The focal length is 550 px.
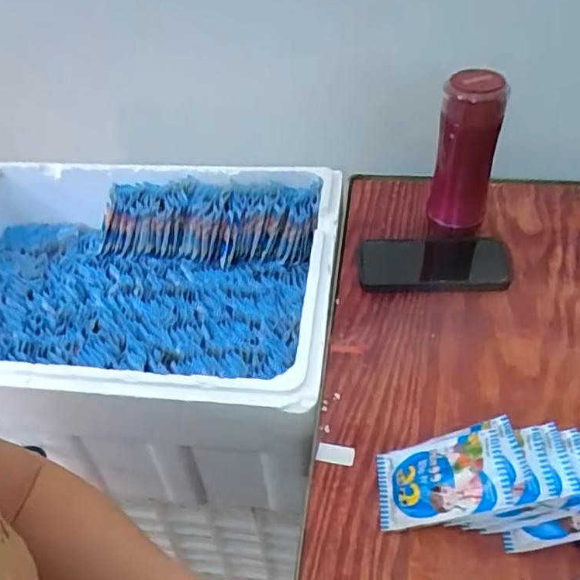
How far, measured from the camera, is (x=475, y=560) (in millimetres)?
421

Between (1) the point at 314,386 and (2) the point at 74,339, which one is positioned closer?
(1) the point at 314,386

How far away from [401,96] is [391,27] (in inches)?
8.01

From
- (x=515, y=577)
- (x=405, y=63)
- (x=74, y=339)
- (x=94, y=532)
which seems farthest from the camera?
(x=74, y=339)

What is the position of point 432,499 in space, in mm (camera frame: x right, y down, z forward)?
(112, 164, 435)

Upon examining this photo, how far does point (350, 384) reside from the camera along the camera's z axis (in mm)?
544

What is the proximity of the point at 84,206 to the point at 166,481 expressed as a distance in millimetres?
465

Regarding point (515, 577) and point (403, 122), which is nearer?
point (515, 577)

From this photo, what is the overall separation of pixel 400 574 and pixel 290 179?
0.538 metres

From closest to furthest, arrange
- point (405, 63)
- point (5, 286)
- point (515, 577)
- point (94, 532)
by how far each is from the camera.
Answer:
point (94, 532) < point (515, 577) < point (405, 63) < point (5, 286)

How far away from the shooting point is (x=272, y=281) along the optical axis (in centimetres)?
80.5

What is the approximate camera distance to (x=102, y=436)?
589 millimetres

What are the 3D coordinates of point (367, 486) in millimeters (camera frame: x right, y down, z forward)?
(65, 166, 467)

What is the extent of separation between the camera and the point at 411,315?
0.605 m

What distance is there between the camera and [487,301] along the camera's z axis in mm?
604

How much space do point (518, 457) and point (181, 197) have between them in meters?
0.571

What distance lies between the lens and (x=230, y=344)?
720 millimetres

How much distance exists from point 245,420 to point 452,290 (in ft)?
0.904

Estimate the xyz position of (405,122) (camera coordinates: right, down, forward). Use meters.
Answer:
(0.169, -0.247, 0.814)

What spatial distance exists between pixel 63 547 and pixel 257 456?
25.2cm

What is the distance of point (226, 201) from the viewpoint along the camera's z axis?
800mm

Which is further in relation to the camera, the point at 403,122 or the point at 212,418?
the point at 403,122

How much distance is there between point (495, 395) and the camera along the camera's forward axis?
523 millimetres
